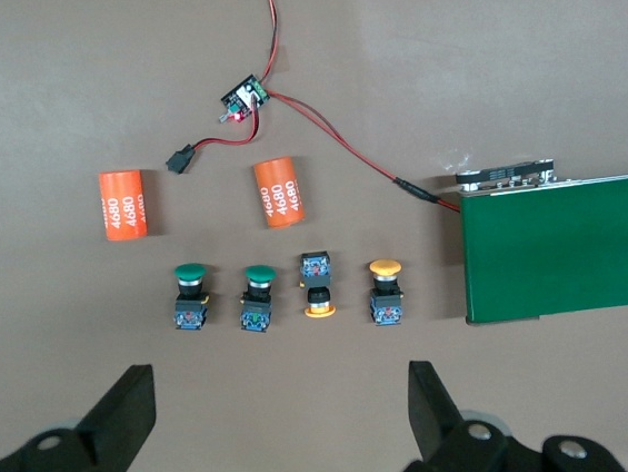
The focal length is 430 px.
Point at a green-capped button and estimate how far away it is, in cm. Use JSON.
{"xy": [188, 272], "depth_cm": 53.1}
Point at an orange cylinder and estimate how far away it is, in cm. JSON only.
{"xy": [121, 187], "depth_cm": 50.2}
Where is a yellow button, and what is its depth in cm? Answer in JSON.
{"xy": [386, 266], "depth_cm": 53.5}
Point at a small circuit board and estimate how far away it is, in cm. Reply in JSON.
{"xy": [249, 92], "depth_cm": 51.0}
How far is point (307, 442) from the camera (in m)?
0.601
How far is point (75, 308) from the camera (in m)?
0.567
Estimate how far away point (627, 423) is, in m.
0.598
